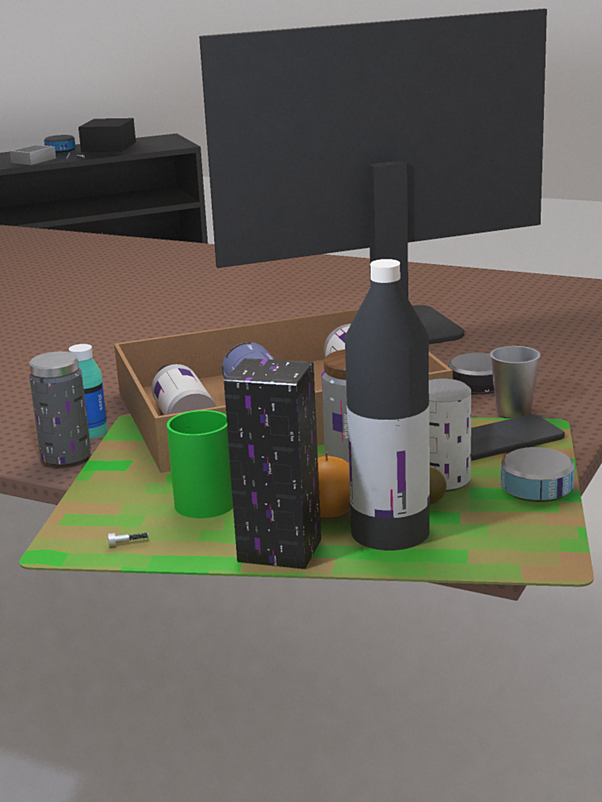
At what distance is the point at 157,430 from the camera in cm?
152.6

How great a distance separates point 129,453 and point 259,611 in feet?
3.614

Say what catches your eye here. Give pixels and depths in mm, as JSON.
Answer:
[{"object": "box", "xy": [273, 461], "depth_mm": 1270}, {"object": "can", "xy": [473, 372], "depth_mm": 1736}]

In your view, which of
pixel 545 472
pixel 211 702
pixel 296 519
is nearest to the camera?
pixel 296 519

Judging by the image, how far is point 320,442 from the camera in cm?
160.3

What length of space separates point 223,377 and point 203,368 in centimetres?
3.2

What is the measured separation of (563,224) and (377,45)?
383.7 cm

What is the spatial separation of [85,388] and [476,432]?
0.519 metres

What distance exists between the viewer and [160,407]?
1668 mm

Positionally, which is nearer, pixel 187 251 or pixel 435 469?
pixel 435 469

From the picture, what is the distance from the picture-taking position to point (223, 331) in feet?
5.988

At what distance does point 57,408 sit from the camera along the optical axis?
1.543 meters

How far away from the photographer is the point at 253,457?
127.5 centimetres

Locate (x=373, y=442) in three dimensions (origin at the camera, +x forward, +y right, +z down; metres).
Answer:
(1.295, 0.076, 0.044)

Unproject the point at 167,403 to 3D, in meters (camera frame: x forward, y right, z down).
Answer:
(1.625, -0.177, 0.004)

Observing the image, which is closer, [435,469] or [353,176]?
[435,469]

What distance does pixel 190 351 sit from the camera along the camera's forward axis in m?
1.820

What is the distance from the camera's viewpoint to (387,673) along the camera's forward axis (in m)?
2.401
